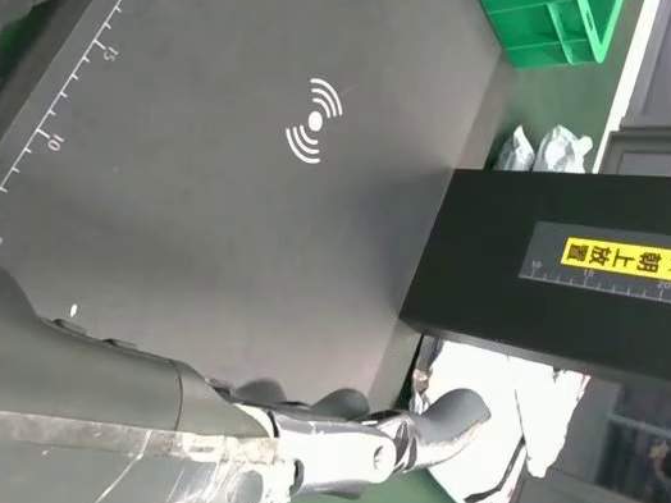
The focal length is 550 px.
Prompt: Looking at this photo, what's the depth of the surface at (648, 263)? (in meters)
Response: 0.357 m

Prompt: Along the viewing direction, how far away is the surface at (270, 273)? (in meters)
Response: 0.346 m

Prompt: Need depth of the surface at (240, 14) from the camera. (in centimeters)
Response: 31.7 cm

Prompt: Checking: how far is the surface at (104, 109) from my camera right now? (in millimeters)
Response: 263 mm

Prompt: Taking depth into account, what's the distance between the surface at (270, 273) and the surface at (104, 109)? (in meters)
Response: 0.134 m

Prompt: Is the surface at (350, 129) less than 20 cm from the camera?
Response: No

